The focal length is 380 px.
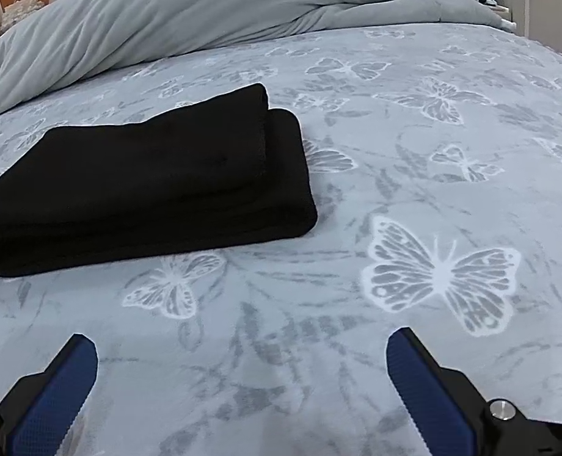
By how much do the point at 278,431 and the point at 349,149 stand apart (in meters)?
0.267

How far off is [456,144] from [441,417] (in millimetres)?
322

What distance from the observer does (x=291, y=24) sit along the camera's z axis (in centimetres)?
83.3

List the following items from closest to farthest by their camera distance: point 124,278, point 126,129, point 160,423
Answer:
point 160,423 → point 124,278 → point 126,129

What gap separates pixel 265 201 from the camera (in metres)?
0.250

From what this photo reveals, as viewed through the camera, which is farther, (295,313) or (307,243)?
(307,243)

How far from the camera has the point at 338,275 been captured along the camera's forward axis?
230 millimetres

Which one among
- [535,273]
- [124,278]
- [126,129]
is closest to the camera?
[535,273]

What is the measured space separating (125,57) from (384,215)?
81.8 centimetres

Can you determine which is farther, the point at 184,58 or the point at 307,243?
the point at 184,58

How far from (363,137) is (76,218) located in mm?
276

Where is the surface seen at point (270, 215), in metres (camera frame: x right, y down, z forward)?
(-0.007, -0.008, 0.252)

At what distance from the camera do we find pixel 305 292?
0.222 meters

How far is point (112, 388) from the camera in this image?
180 millimetres

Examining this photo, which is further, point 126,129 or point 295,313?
point 126,129

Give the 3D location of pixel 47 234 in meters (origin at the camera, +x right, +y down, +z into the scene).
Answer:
(-0.172, 0.005, 0.241)

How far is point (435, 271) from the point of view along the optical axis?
21.9 centimetres

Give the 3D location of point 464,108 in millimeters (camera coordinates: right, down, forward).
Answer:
(231, -146, 410)

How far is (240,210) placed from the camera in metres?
0.249

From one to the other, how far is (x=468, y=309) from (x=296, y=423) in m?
0.113

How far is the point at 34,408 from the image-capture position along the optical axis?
67mm

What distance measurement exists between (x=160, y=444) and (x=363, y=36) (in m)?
0.860

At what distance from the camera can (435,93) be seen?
1.483ft
